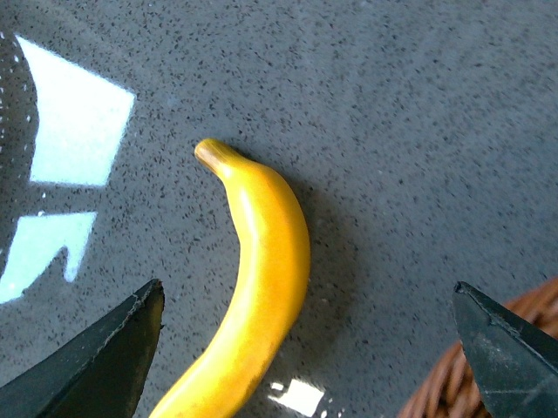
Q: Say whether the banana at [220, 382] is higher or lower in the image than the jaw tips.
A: The banana at [220, 382] is lower in the image.
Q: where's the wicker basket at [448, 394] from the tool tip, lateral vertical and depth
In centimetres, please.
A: 5.6 centimetres right, 5.5 centimetres down and 0.3 centimetres forward to get there.
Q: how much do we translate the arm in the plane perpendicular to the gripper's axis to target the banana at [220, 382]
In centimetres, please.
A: 3.7 centimetres left and 8.8 centimetres down, roughly.
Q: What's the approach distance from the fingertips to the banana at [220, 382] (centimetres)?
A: 3.0 centimetres along the approach axis.
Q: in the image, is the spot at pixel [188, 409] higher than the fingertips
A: No.
